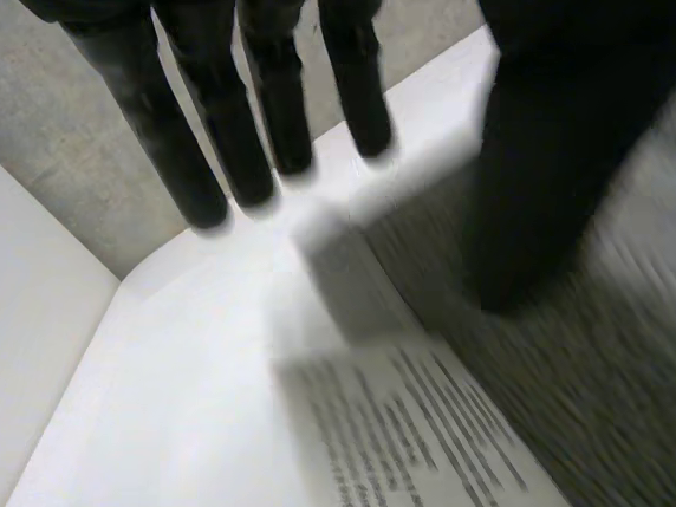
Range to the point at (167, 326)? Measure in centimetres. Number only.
37.7
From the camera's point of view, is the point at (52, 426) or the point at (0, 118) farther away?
point at (0, 118)
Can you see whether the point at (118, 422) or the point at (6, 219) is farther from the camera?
point at (6, 219)
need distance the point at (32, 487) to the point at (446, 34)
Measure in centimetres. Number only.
56.8
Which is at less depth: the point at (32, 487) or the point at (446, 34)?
point at (32, 487)
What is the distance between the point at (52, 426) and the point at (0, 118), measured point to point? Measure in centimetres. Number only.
33.5
